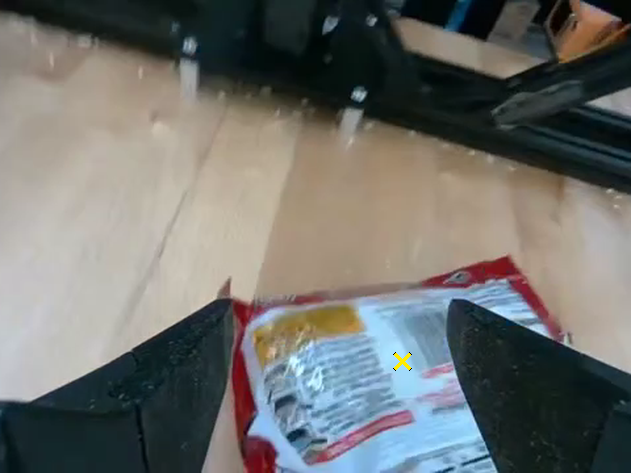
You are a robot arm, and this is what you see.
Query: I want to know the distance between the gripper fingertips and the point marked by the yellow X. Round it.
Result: 5cm.
